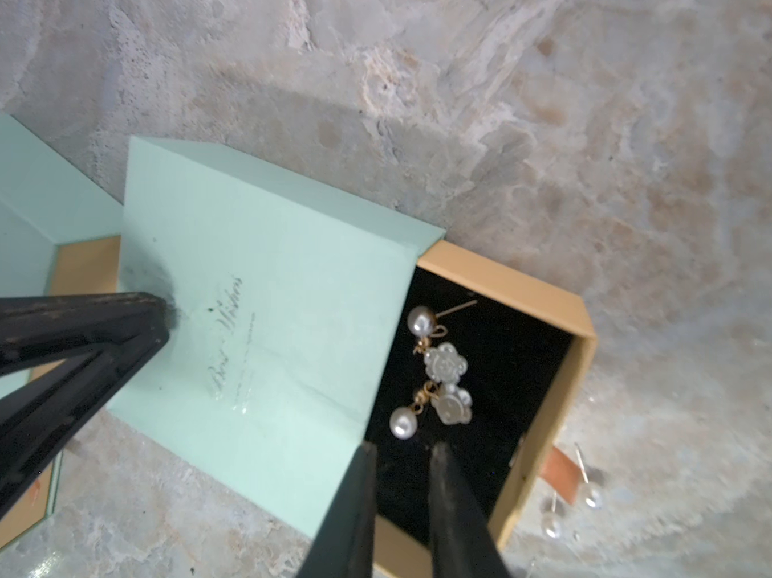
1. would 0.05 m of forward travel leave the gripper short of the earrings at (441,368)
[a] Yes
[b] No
b
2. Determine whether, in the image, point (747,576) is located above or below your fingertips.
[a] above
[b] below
b
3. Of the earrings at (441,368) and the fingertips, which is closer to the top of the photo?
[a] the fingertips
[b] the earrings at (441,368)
b
